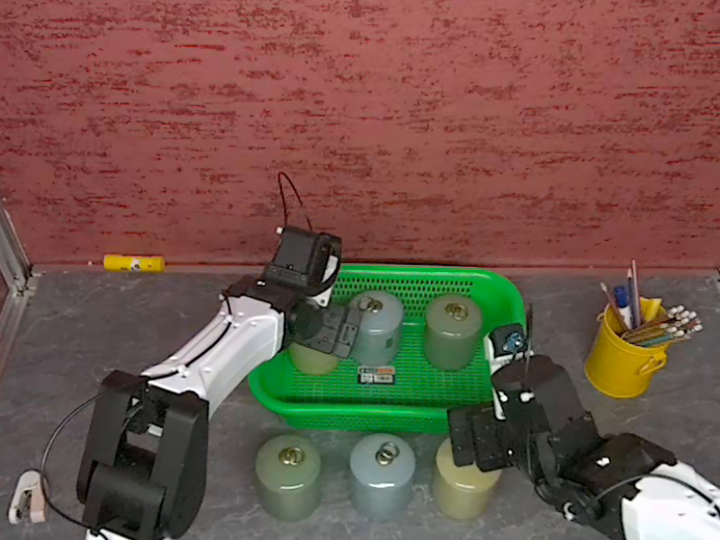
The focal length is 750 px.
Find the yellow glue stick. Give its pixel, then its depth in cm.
(139, 263), 124.6 cm
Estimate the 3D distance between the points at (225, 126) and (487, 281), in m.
0.43
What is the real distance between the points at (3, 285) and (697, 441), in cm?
110.3
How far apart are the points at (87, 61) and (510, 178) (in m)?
0.61
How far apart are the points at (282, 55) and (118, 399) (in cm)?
55.1
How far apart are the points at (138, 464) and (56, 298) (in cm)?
65.6
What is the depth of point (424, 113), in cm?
103.8
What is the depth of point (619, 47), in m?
0.96
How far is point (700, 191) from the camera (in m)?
1.15
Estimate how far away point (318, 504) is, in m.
0.96
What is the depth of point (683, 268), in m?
1.26
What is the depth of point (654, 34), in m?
0.95
